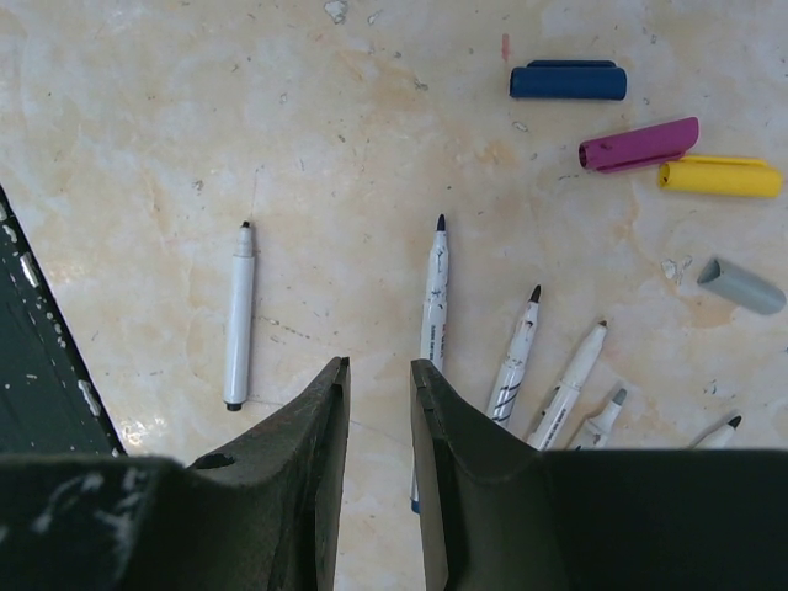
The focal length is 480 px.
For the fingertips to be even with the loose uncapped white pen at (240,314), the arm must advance 0.053 m.
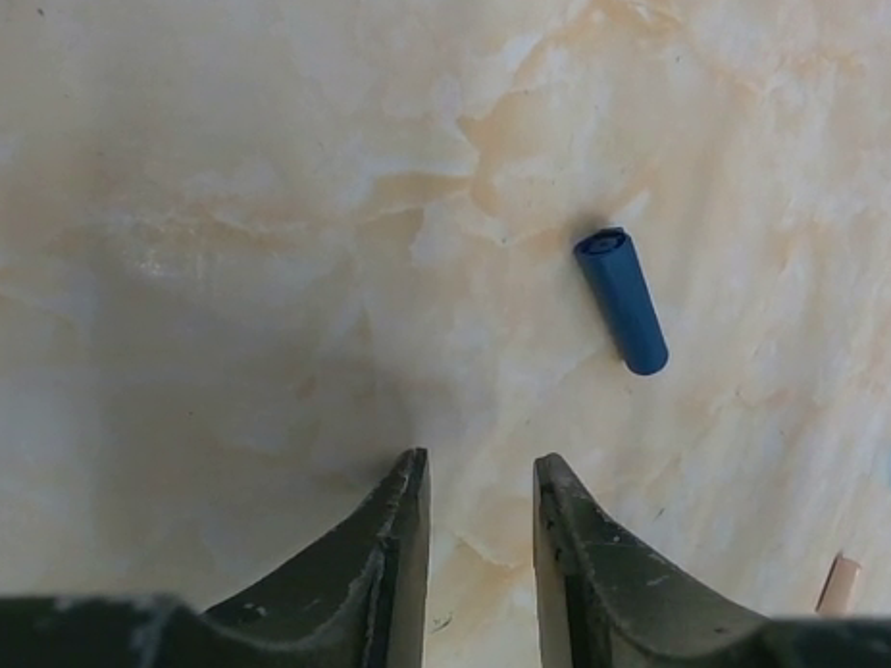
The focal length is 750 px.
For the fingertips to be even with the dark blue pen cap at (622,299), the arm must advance 0.042 m.
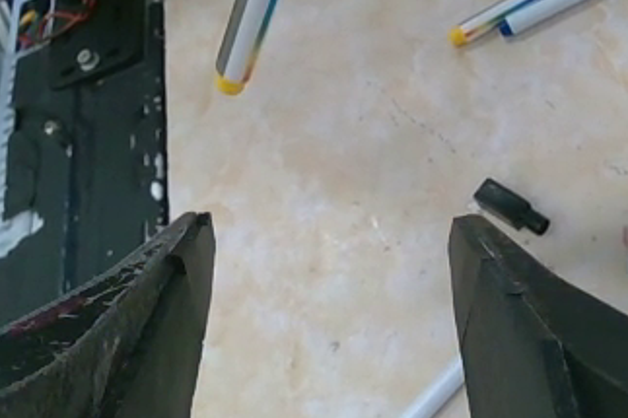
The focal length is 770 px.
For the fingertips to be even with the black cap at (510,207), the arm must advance 0.106 m.
